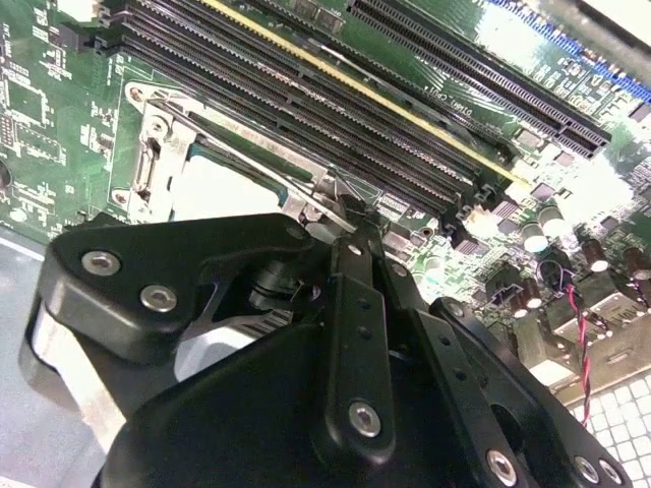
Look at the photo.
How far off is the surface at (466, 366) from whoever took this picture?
86 mm.
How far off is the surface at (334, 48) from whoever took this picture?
129 mm.
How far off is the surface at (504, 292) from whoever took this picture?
170 mm.
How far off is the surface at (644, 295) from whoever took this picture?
154 mm.
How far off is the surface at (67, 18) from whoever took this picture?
139 mm.
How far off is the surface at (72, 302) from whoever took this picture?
65 mm.
